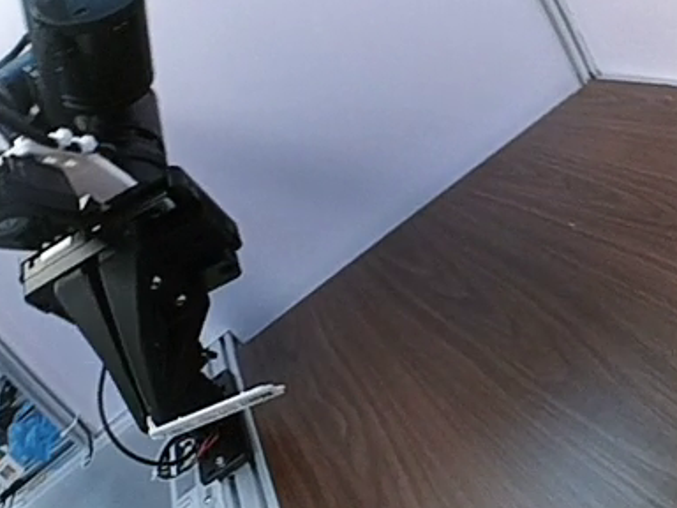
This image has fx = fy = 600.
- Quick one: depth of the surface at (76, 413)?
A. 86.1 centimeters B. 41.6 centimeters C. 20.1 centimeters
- A. 86.1 centimeters
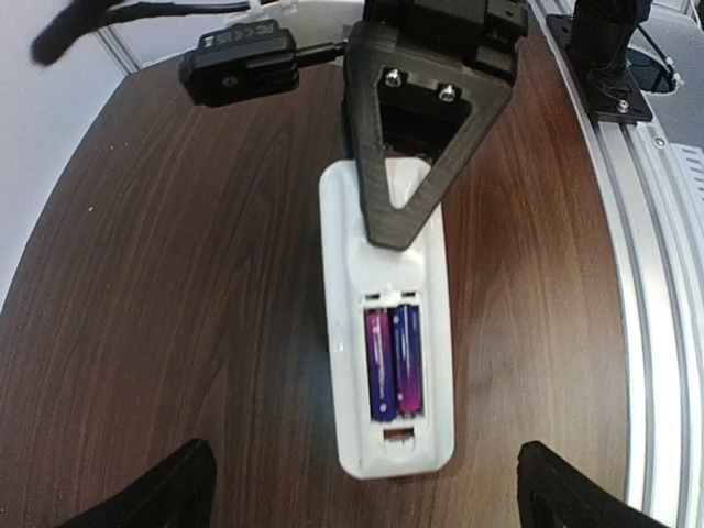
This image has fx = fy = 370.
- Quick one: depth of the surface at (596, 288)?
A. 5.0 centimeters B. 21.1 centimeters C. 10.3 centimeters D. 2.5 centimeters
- B. 21.1 centimeters
